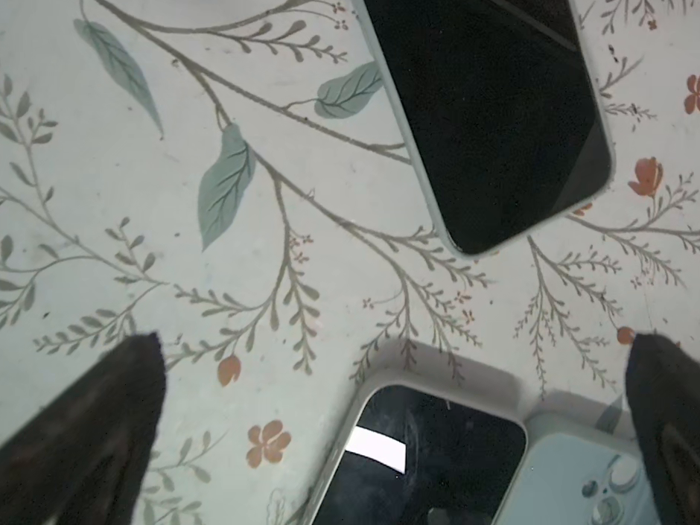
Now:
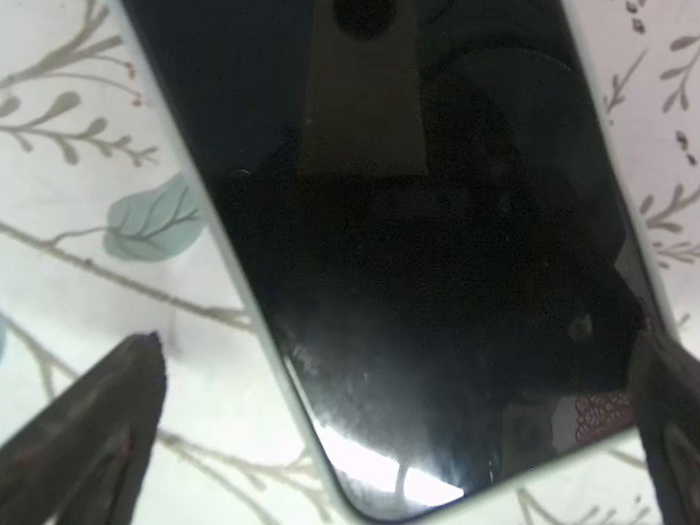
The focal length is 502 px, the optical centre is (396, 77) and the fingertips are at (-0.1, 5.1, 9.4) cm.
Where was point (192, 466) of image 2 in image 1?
[358, 239]
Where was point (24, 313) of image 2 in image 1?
[266, 151]
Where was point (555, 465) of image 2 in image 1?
[552, 220]
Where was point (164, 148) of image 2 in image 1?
[354, 52]
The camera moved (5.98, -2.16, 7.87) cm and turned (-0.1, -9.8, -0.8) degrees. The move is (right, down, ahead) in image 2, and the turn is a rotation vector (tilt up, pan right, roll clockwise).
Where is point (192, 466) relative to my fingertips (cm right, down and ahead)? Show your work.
Match in image 1: (358, 239)
Lens distortion: small
Corrected for the turn = (358, 239) rotated by (0.1, 9.8, 0.8) degrees = (442, 238)
Disparity in x = 442 − 192 = 250 px
Pixels from centre = 442 − 396 = 46 px
Depth = (focal length × move right − pixels from centre × move ahead) / disparity = (502 × 5.98 − 46 × 7.87) / 250 = (3001.96 − 362.02) / 250 = 2639.94 / 250 = 10.6 cm
Right of the camera ≈ -4.3 cm
Down from the camera ≈ 7.7 cm
Offset = (right, down, depth) − fingertips = (-4.3, 7.7, 10.6) − (-0.1, 5.1, 9.4) = (-4.2, 2.6, 1.2) cm
Between the fingers? no
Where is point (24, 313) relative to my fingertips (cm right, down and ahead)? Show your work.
Match in image 1: (266, 151)
Lens distortion: small
Corrected for the turn = (266, 151) rotated by (0.1, 9.8, 0.8) degrees = (354, 147)
Disparity in x = 354 − 24 = 330 px
Pixels from centre = 354 − 396 = -42 px
Depth = (focal length × move right − pixels from centre × move ahead) / disparity = (502 × 5.98 − (-42) × 7.87) / 330 = (3001.96 − (-330.54)) / 330 = 3332.5 / 330 = 10.1 cm
Right of the camera ≈ -7.5 cm
Down from the camera ≈ 4.5 cm
Offset = (right, down, depth) − fingertips = (-7.5, 4.5, 10.1) − (-0.1, 5.1, 9.4) = (-7.4, -0.6, 0.7) cm
Between the fingers? no
